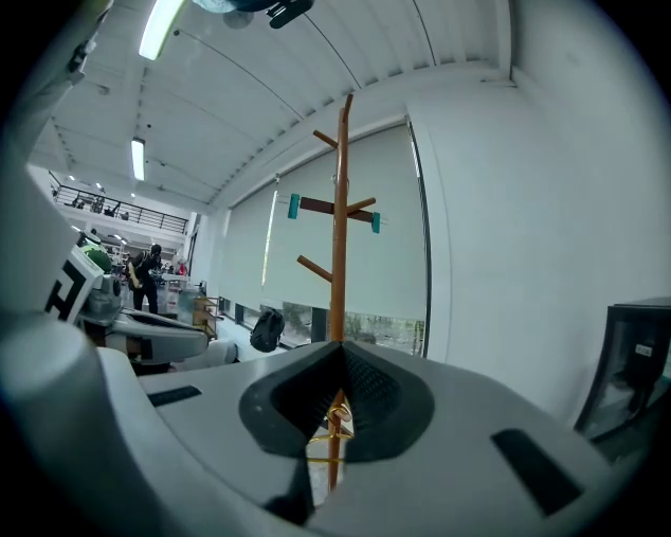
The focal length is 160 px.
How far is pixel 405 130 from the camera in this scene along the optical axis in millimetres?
1080

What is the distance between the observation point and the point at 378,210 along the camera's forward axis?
113.7 centimetres

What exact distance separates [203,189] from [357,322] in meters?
4.21

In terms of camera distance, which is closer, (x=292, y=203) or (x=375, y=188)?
(x=292, y=203)

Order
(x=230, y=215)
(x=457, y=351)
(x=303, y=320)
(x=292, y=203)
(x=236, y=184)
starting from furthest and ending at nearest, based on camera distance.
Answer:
(x=230, y=215) → (x=236, y=184) → (x=303, y=320) → (x=457, y=351) → (x=292, y=203)

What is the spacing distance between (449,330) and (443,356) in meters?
0.13

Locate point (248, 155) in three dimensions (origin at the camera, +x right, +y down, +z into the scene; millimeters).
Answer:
(-1401, -1787, 2029)

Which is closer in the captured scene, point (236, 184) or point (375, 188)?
point (375, 188)

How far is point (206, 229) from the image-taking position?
3.40 m

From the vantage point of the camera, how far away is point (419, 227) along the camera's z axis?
3.137ft

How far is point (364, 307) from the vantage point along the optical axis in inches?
43.10

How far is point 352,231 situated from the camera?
4.040 feet

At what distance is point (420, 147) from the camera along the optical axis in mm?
805

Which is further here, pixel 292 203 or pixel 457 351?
pixel 457 351

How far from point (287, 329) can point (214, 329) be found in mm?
1567

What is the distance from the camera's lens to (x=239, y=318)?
2315mm

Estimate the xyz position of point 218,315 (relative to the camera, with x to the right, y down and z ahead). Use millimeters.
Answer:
(-2217, 890, 2594)

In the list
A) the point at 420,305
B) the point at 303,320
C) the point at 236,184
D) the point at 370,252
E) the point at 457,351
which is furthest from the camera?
the point at 236,184

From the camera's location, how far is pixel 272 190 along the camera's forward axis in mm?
2096

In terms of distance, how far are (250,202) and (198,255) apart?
2.51 meters

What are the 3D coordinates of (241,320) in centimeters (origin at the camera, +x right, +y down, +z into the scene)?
(-152.0, 84.5, 232.6)

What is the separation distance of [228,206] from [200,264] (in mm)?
1587

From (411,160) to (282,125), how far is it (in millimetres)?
1674
